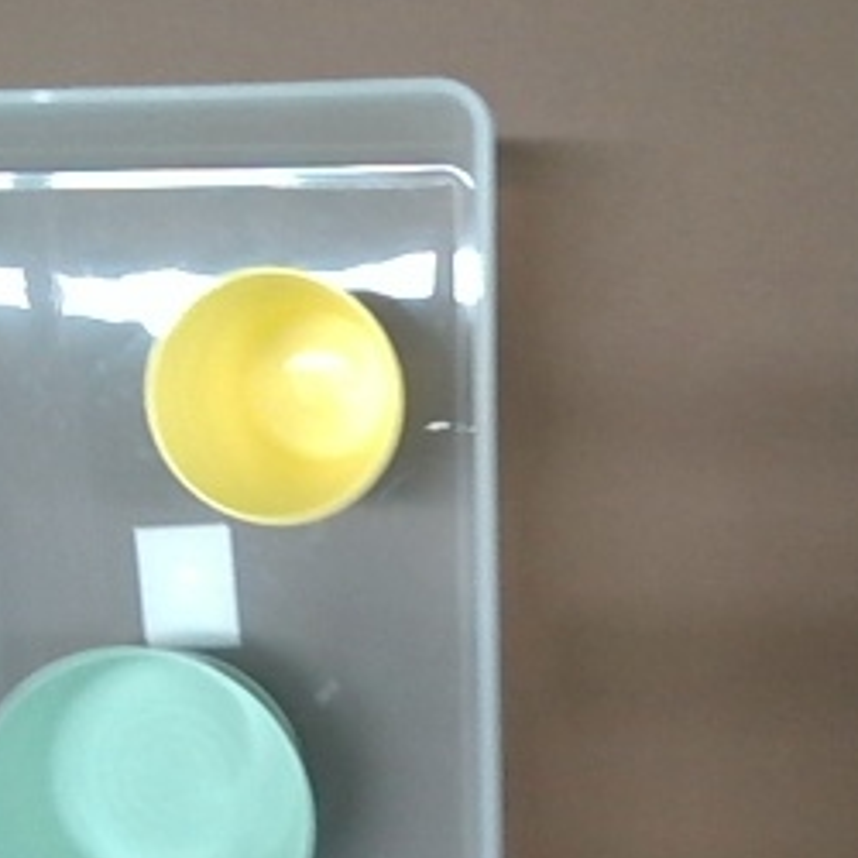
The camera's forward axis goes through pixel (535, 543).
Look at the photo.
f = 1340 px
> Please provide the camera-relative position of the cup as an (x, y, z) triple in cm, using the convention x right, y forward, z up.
-9.1, 47.3, 5.2
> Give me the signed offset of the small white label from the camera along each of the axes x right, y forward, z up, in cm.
-13.0, 49.7, -1.7
